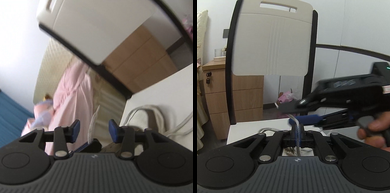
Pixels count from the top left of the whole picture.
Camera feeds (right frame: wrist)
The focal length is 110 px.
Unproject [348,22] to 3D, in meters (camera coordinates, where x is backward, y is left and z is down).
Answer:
(-0.458, -0.296, -0.411)

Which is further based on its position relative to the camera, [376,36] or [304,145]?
[376,36]

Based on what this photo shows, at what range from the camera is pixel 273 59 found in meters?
0.38

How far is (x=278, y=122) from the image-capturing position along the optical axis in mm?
437

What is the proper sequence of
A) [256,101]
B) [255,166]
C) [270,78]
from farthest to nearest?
[270,78] > [256,101] > [255,166]

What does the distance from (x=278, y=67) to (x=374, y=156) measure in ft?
1.28

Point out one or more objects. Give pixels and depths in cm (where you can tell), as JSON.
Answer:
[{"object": "wooden drawer cabinet", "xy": [217, 96], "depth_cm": 57.2}, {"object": "white shoelace", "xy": [293, 119]}, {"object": "pink bag", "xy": [285, 99]}, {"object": "seat", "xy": [251, 129], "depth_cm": 37.0}]

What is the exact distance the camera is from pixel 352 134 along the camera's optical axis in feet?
1.69

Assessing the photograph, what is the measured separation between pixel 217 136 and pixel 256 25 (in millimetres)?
780

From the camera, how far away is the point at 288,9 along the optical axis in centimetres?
95.4

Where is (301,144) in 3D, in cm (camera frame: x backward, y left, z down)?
(-9.5, -0.8, 4.4)

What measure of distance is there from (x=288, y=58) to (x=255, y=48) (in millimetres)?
130

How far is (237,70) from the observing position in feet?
1.12

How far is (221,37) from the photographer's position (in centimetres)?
75.5

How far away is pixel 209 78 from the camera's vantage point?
0.50 metres

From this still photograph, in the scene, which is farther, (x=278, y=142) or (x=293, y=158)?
(x=278, y=142)

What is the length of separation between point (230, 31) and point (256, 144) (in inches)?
14.89

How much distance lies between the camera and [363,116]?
13.2 centimetres
